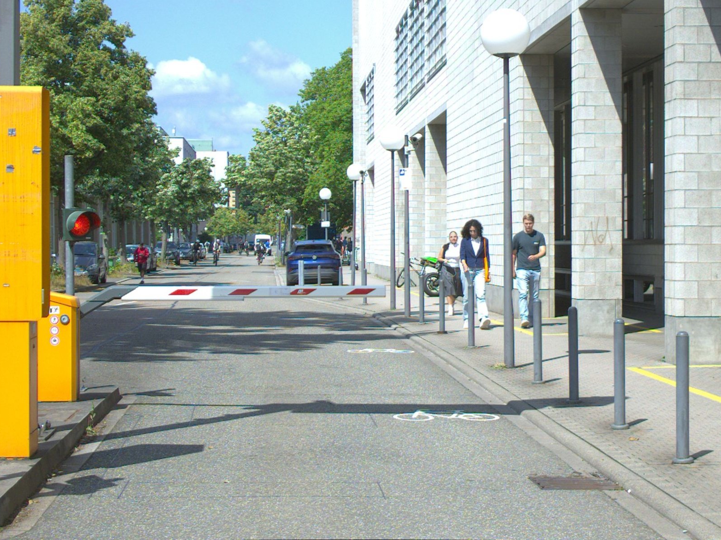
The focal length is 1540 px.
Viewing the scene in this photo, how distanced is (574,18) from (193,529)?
17.1 metres

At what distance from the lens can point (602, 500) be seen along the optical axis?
30.0 ft

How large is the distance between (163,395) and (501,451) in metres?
4.36

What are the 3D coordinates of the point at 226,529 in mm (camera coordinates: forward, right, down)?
(8057, -700, 1346)

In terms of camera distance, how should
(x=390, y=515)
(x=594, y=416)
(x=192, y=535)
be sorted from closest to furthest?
(x=192, y=535) < (x=390, y=515) < (x=594, y=416)

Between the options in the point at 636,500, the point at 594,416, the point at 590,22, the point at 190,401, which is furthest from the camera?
the point at 590,22

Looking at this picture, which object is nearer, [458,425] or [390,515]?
[390,515]

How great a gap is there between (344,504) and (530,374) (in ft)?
26.8

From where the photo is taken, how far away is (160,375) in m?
16.4

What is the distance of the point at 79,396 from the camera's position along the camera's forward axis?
41.3ft

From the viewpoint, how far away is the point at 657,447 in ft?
35.9

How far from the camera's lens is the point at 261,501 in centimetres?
895

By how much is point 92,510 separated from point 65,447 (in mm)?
1551

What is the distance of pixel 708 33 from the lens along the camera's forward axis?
16951mm

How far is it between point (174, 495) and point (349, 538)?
1602 millimetres

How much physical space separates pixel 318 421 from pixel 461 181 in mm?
26329

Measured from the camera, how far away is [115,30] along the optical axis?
52278mm

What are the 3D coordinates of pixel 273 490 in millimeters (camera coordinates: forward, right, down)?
(9206, -521, 1309)

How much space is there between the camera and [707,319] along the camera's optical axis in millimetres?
17023

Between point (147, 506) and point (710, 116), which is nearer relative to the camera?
point (147, 506)

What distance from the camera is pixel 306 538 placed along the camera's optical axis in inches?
307

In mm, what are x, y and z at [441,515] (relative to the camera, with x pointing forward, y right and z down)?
(8607, 450, 1361)

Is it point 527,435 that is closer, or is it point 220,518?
point 220,518
